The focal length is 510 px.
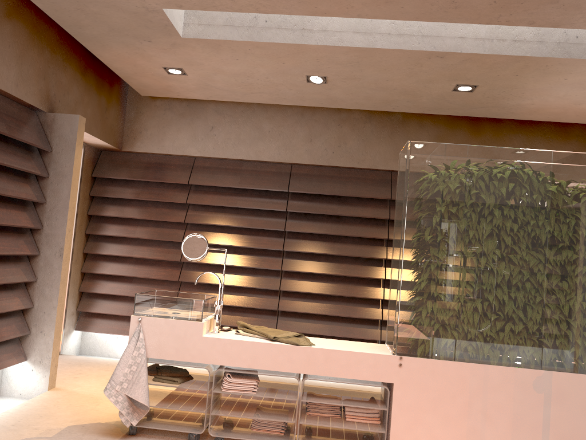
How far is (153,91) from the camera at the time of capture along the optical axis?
4703 millimetres

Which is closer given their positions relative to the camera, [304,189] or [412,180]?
[412,180]

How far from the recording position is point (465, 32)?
10.8ft

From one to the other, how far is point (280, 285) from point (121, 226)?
168cm

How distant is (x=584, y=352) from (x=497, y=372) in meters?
0.47

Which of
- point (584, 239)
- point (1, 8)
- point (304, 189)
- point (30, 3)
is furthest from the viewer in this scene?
point (304, 189)

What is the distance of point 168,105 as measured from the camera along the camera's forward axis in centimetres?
511

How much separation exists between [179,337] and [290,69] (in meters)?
2.14

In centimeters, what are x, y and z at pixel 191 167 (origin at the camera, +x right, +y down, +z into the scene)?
(-101, -53, 506)

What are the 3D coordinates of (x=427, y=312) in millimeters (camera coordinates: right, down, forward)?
(740, 510, 2798)

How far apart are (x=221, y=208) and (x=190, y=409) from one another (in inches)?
96.0

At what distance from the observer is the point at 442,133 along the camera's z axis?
4889mm

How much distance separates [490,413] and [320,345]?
981 millimetres

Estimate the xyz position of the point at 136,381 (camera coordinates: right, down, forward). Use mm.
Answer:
(-868, 893, 2815)

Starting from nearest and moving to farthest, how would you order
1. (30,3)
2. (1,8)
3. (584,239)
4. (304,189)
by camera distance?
(584,239), (1,8), (30,3), (304,189)

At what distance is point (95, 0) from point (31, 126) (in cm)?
110

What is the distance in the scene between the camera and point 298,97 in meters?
4.52

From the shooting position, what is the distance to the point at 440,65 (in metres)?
3.52

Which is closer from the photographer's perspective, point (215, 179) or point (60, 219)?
point (60, 219)

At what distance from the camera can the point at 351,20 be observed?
11.0ft

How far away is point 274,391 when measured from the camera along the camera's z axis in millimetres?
2952

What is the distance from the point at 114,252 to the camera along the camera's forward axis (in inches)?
196

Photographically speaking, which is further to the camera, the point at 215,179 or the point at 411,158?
the point at 215,179
